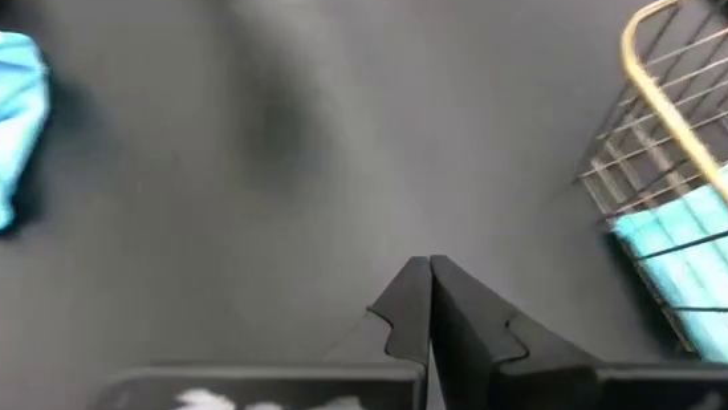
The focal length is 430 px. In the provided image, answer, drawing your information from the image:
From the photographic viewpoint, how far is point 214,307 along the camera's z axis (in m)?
0.257

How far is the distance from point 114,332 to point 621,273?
0.980 feet

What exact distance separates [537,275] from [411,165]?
3.99 inches

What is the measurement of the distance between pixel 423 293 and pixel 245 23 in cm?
30.1

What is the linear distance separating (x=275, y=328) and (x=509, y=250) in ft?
0.476

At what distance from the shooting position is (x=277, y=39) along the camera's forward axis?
1.029 feet

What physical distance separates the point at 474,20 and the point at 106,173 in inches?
10.81

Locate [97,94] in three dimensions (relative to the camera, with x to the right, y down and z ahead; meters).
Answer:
(-0.189, -0.078, 0.311)

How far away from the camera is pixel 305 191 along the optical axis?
0.275 meters

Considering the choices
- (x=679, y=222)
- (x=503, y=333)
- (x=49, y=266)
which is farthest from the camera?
(x=49, y=266)

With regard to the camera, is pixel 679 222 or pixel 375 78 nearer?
pixel 679 222

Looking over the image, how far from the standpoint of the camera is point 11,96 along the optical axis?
0.952 ft

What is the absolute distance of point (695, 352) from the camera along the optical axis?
222 millimetres

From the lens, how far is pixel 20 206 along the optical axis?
0.944 feet

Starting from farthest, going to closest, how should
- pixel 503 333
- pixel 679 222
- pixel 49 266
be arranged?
pixel 49 266 → pixel 679 222 → pixel 503 333

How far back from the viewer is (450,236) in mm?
257

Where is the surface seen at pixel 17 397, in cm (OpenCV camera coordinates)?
(-19.5, 10.9, 25.1)

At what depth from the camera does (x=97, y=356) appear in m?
0.254

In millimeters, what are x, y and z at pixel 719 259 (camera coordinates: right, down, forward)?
(186, 28, 212)

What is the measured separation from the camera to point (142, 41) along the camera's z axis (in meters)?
0.323

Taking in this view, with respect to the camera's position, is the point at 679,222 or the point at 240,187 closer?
the point at 679,222

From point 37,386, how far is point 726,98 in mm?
461
